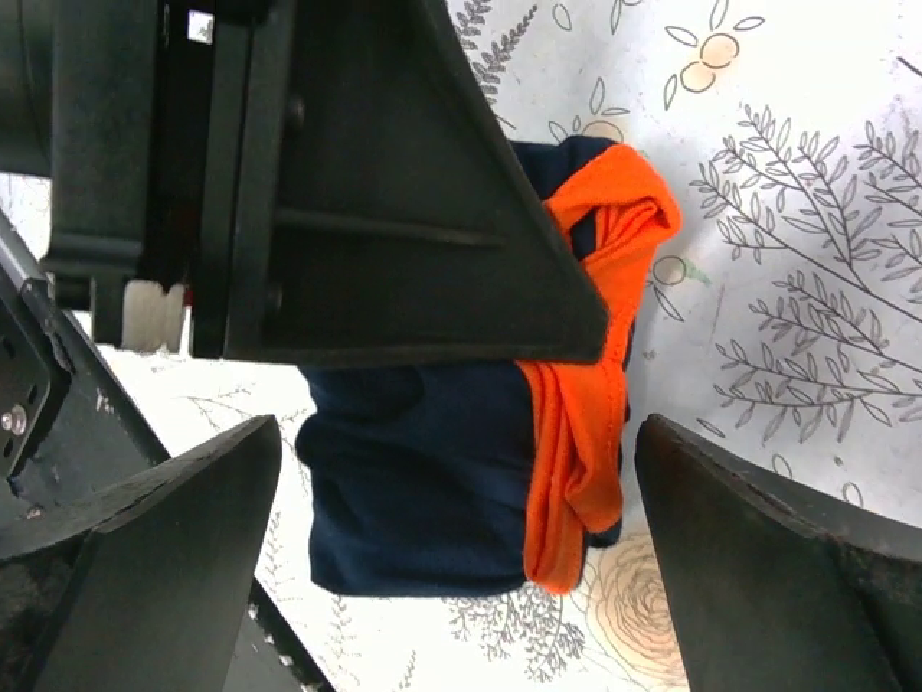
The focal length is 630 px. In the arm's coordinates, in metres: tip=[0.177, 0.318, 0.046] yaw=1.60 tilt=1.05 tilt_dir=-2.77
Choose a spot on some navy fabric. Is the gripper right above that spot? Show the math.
Navy fabric: pixel (415, 436)
Where the gripper would land: (454, 429)
Error right in the picture ≈ 0.001 m
Error up in the picture ≈ -0.001 m
Picture right, in the arm's axes = (cos(yaw), sin(yaw)) = (cos(1.60), sin(1.60)) = (-0.029, 1.000)
Picture up, in the arm's axes = (-sin(yaw), cos(yaw)) = (-1.000, -0.029)
Move = error right * picture right + error up * picture up = 0.001 * (-0.029, 1.000) + (-0.001) * (-1.000, -0.029) = (0.001, 0.001) m
Target = tip + move = (0.177, 0.318) + (0.001, 0.001) = (0.178, 0.319) m
Distance to move = sqrt(0.001^2 + 0.001^2) = 0.001 m
Lined up (within 0.02 m)? 0.001 < 0.02, so yes
